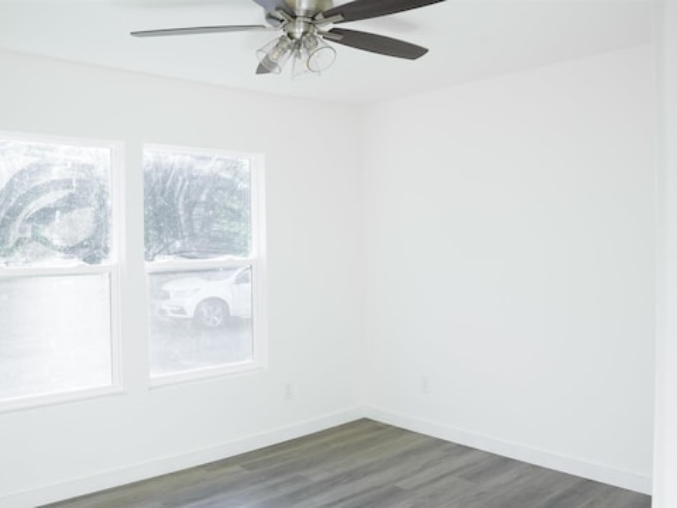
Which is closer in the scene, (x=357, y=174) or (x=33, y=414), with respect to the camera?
(x=33, y=414)

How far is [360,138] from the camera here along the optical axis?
5146mm

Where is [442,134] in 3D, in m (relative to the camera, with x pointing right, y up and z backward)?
(0.77, 0.89, -4.51)

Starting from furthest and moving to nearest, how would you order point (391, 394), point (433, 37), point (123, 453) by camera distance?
point (391, 394)
point (123, 453)
point (433, 37)

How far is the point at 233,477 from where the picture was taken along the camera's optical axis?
3938 mm

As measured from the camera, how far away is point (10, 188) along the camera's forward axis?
3573 millimetres

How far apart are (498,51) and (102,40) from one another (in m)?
2.19

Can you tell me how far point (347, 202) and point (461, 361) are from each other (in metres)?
1.61

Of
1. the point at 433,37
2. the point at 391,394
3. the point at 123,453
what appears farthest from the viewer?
the point at 391,394

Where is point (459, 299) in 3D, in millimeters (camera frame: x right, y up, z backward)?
(889, -338, -4449)

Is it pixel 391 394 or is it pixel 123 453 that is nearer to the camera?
pixel 123 453

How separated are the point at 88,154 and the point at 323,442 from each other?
104 inches

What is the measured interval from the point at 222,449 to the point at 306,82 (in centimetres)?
264

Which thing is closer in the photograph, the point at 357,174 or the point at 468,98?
the point at 468,98

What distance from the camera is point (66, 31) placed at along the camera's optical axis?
3067 mm

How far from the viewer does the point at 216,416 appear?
14.1 feet

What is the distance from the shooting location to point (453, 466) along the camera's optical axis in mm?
4044

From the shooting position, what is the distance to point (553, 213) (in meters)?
3.89

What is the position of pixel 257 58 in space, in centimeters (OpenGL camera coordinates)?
(-48, 116, -360)

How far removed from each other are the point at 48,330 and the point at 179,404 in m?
0.97

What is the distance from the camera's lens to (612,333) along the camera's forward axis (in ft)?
12.0

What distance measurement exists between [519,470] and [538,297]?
1137mm

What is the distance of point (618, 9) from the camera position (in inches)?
111
